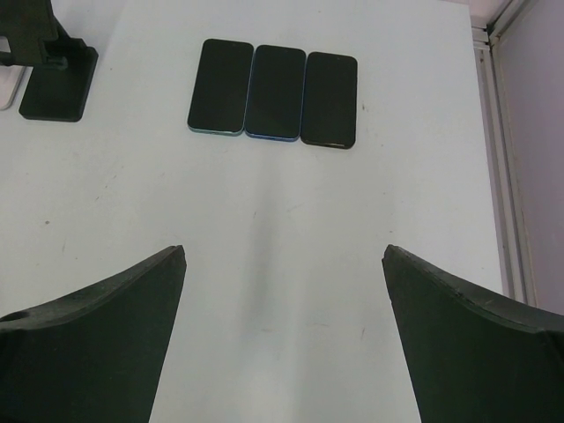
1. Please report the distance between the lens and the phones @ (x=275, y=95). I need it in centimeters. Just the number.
44.7
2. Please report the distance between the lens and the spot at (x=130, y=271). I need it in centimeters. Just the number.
11.0
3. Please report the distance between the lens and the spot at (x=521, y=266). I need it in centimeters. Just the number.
46.7
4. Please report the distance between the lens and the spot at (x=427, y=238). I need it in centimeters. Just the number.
40.7
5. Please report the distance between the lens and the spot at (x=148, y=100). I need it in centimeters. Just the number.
43.8
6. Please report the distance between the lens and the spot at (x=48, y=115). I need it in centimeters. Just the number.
41.2
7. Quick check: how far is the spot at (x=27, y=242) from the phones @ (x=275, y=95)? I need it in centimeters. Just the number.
33.2
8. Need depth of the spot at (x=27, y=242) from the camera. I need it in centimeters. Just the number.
36.6
